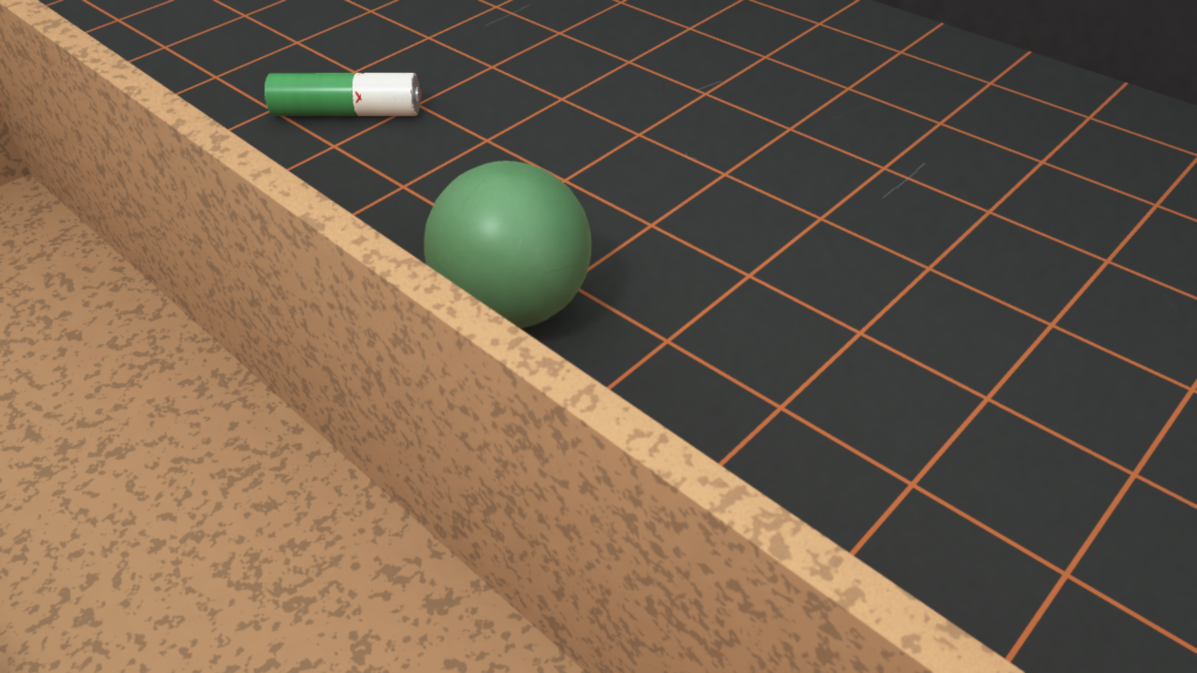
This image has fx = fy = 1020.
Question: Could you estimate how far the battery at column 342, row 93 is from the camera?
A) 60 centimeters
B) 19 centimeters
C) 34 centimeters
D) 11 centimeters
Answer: C

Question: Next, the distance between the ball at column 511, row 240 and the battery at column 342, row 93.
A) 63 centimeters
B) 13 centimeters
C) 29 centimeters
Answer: B

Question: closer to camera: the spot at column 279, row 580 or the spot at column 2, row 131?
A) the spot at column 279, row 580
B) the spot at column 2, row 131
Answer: A

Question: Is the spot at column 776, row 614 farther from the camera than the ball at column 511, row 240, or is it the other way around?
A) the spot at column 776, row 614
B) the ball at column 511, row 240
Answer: B

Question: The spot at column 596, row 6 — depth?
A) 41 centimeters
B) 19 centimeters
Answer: A

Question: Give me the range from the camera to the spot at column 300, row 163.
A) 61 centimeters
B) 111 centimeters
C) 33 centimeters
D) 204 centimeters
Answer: C

